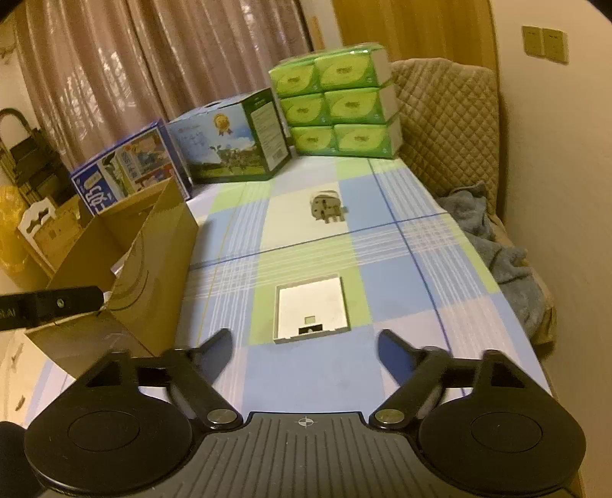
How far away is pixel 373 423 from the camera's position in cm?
5.7

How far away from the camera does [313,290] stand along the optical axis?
37.3 centimetres

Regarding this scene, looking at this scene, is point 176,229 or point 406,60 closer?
point 176,229

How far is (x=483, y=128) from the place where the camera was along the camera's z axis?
26.13 inches

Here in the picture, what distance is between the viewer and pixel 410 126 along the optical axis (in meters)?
0.680

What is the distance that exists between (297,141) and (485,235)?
0.585m

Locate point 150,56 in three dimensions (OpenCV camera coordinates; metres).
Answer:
(-0.830, -1.119, 1.068)

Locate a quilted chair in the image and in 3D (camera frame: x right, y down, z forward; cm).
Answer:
(448, 126), at (41.1, -39.7, 67.8)

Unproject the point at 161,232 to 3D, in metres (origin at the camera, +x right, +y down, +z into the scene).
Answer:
(-0.222, -0.050, 0.403)

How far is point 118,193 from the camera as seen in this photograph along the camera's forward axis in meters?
0.606

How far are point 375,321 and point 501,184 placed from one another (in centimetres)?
89.8

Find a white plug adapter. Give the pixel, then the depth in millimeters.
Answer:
[327,208], 472 millimeters

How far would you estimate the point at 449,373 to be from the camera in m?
0.074

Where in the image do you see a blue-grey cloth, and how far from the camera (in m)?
(501,253), 0.621 m

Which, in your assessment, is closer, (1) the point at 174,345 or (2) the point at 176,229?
(1) the point at 174,345

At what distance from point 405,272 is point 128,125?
5.866 ft

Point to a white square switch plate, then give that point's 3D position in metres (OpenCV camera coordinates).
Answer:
(312,308), at (0.010, 0.054, 0.351)

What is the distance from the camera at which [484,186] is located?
75.6 centimetres

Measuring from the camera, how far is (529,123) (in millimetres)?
571

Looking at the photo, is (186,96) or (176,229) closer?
(176,229)

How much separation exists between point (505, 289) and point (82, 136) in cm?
231.8
